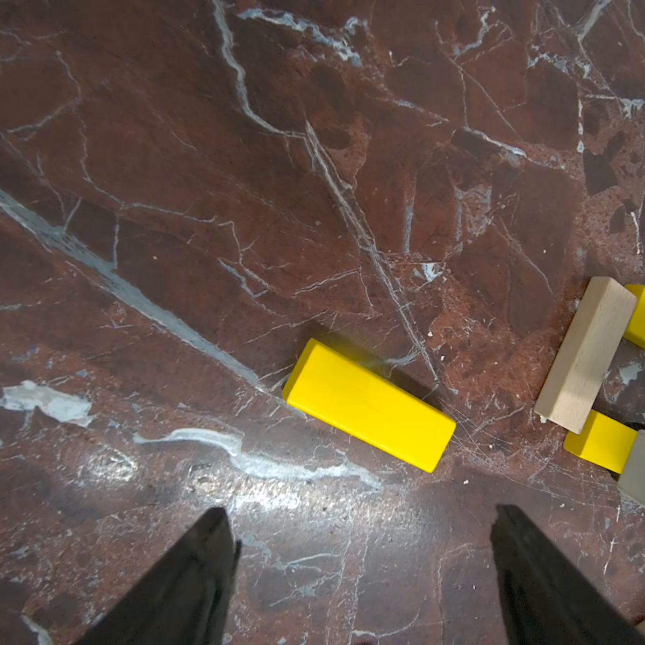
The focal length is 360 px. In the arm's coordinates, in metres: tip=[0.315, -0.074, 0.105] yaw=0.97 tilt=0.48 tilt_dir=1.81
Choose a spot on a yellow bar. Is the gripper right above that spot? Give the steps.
Yellow bar: pixel (334, 391)
Where the gripper would land: (307, 416)
Offset right in the picture: about 0.013 m
Offset up in the picture: about 0.010 m
Picture right, in the arm's axes = (cos(yaw), sin(yaw)) = (cos(0.97), sin(0.97)) = (0.565, 0.825)
Picture up, in the arm's axes = (-sin(yaw), cos(yaw)) = (-0.825, 0.565)
Move = offset right * picture right + offset up * picture up = 0.013 * (0.565, 0.825) + 0.010 * (-0.825, 0.565) = (-0.001, 0.016) m
New position = tip + move = (0.315, -0.074) + (-0.001, 0.016) = (0.314, -0.058) m
Distance to move = sqrt((-0.001)^2 + 0.016^2) = 0.016 m
Lined up (within 0.02 m)? 0.016 < 0.02, so yes
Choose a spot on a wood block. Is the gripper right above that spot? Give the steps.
Wood block: pixel (599, 323)
Where the gripper would land: (307, 416)
Offset right in the picture: about 0.180 m
Offset up in the picture: about 0.033 m
Picture right, in the arm's axes = (cos(yaw), sin(yaw)) = (cos(0.97), sin(0.97)) = (0.565, 0.825)
Picture up, in the arm's axes = (-sin(yaw), cos(yaw)) = (-0.825, 0.565)
Move = offset right * picture right + offset up * picture up = 0.180 * (0.565, 0.825) + 0.033 * (-0.825, 0.565) = (0.074, 0.167) m
New position = tip + move = (0.315, -0.074) + (0.074, 0.167) = (0.389, 0.093) m
Distance to move = sqrt(0.074^2 + 0.167^2) = 0.183 m
Lined up (within 0.02 m)? 0.183 >= 0.02, so no
